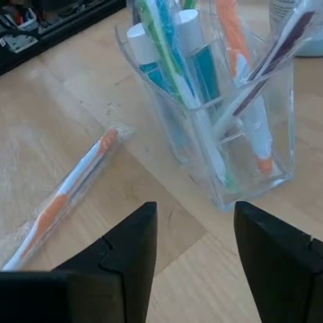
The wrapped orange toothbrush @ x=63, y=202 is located 149 millimetres from the end effector's fingertips.
